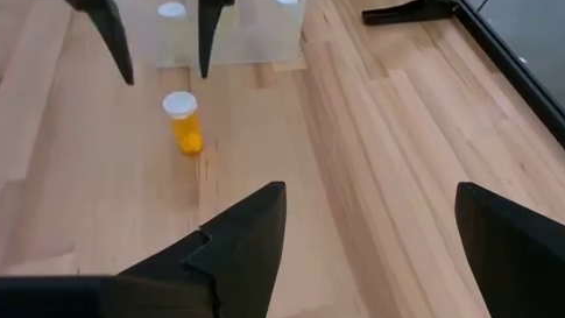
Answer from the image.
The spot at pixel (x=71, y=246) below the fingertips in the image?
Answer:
yes
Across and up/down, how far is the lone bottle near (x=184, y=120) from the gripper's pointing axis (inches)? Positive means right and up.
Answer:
[-5.7, -1.9]
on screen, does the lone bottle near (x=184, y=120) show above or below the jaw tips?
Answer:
above
